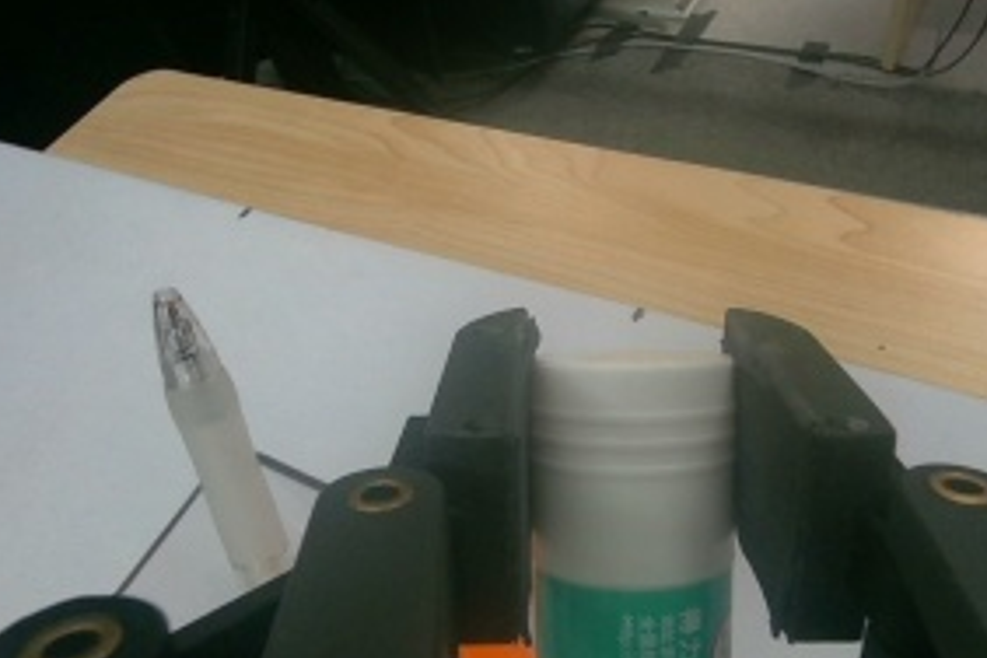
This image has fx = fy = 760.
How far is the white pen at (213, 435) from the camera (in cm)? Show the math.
Actual size ~ 1.1 cm
Edge pixels: (186, 445), (245, 424)
Apparent size = sqrt((245 - 186)**2 + (445 - 424)**2) = 63 px
Distance = focal length * actual size / apparent size = 760 * 1.1 / 63 = 13.3 cm
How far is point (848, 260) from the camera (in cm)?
31.0
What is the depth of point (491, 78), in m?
1.562
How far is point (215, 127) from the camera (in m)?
0.437
